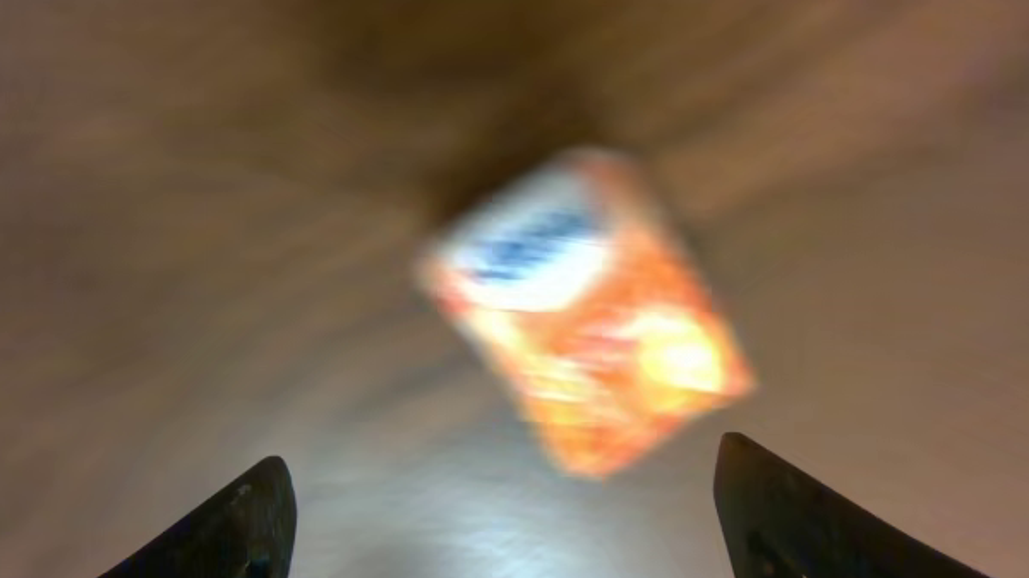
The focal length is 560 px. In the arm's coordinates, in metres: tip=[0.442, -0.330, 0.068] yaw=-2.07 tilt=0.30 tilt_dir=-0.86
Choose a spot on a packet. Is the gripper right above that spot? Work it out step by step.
Packet: pixel (587, 309)
Spot straight below the gripper: (460, 368)
Offset right in the picture: about 0.030 m
Offset up in the picture: about 0.023 m
Picture right, in the arm's axes = (cos(yaw), sin(yaw)) = (cos(-2.07), sin(-2.07)) = (-0.479, -0.878)
Picture up, in the arm's axes = (-sin(yaw), cos(yaw)) = (0.878, -0.479)
Move = offset right * picture right + offset up * picture up = 0.030 * (-0.479, -0.878) + 0.023 * (0.878, -0.479) = (0.006, -0.037) m
New position = tip + move = (0.442, -0.330) + (0.006, -0.037) = (0.448, -0.367) m
Distance to move = sqrt(0.006^2 + (-0.037)^2) = 0.037 m
Lined up (within 0.02 m)? 0.037 >= 0.02, so no
